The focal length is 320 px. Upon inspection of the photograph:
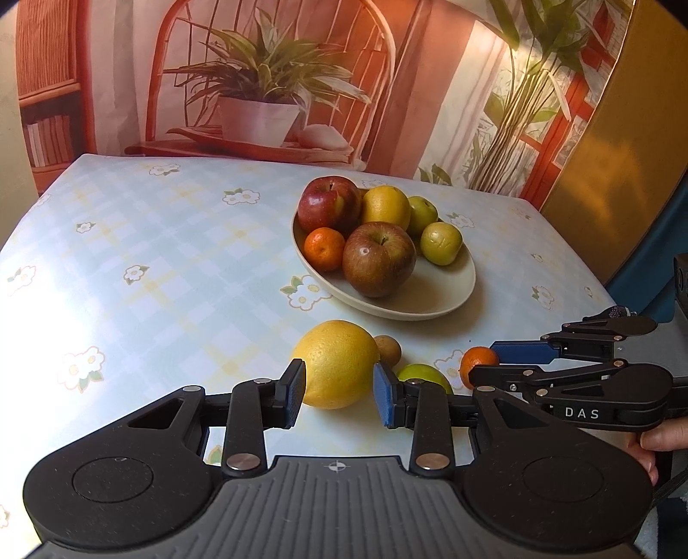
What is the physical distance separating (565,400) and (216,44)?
0.60 metres

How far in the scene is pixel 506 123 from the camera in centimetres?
54.2

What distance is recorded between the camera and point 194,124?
476 mm

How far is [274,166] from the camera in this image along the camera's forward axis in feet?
1.44

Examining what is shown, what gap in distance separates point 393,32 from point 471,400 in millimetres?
547

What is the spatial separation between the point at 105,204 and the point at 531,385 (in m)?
0.46

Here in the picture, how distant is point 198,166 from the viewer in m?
0.40

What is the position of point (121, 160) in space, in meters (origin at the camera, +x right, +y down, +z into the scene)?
(-0.334, -0.201, 0.386)

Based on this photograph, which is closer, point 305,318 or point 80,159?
point 305,318

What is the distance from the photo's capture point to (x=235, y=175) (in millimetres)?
401

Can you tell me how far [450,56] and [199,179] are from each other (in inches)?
18.46

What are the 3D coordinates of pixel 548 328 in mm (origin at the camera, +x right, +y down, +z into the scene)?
(256, 46, 329)

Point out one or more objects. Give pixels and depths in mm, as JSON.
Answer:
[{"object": "desk", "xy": [171, 275], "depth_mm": 263}, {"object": "big yellow citrus", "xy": [336, 363], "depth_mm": 185}]

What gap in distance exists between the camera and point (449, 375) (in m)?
0.26

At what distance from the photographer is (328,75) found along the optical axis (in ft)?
1.46

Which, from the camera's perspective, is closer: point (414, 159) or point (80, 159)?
point (80, 159)

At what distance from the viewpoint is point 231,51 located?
1.269 ft

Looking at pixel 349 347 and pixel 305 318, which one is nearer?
pixel 349 347
